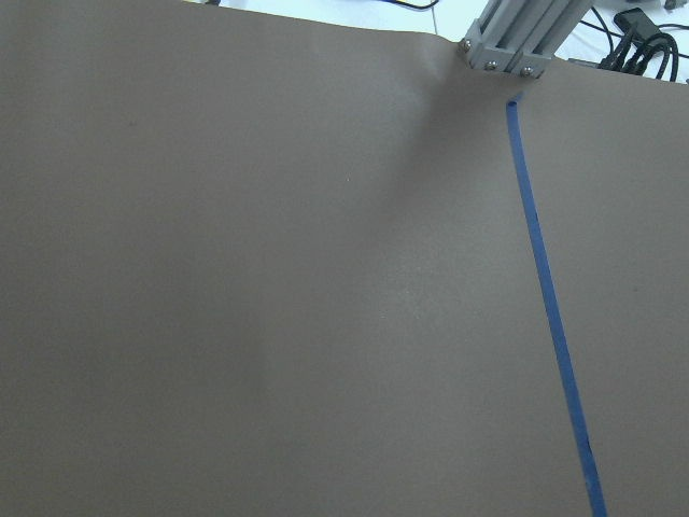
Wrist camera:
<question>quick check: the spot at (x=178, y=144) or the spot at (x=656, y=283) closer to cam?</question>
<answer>The spot at (x=178, y=144)</answer>
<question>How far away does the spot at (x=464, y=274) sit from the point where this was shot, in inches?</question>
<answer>13.1 inches</answer>
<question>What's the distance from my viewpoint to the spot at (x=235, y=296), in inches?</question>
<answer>11.4 inches</answer>
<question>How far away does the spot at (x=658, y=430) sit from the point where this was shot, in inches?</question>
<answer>12.5 inches</answer>
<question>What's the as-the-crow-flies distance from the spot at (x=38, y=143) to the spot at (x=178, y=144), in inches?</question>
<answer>3.1 inches</answer>
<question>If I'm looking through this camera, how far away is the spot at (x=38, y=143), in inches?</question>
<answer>11.7 inches</answer>
